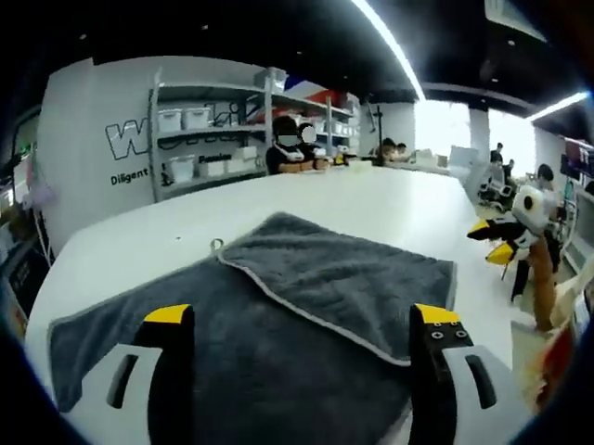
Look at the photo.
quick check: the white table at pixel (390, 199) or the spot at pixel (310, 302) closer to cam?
The spot at pixel (310, 302).
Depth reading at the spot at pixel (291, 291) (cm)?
20.8 centimeters.
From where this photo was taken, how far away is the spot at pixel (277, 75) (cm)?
230.4 centimeters.
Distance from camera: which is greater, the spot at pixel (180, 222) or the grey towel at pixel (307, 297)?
The spot at pixel (180, 222).
